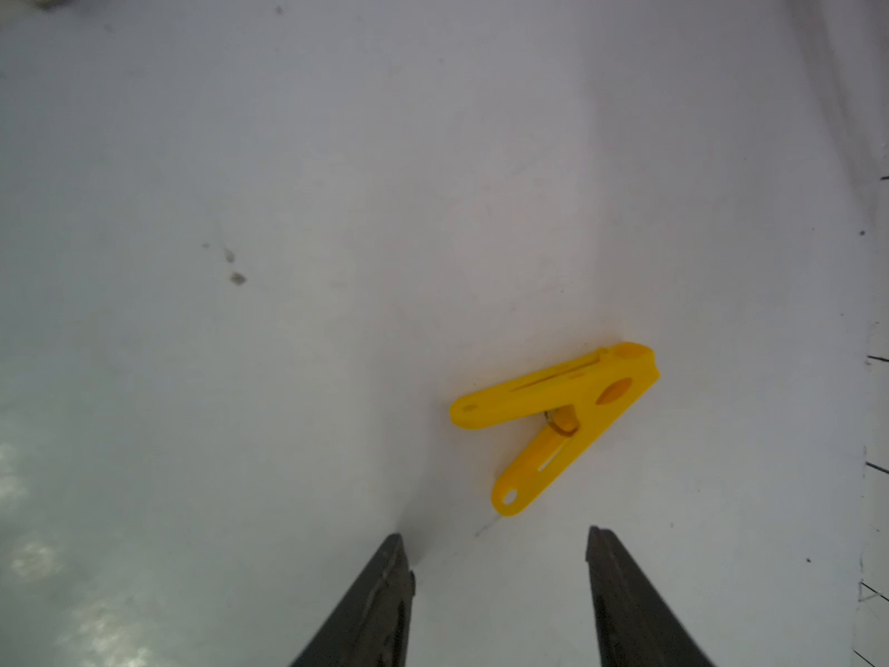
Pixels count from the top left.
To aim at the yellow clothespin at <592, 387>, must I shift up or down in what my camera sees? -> Go up to aim at the yellow clothespin at <592, 387>.
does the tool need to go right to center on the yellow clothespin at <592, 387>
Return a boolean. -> true
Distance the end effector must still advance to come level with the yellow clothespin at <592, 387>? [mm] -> Still 24 mm.
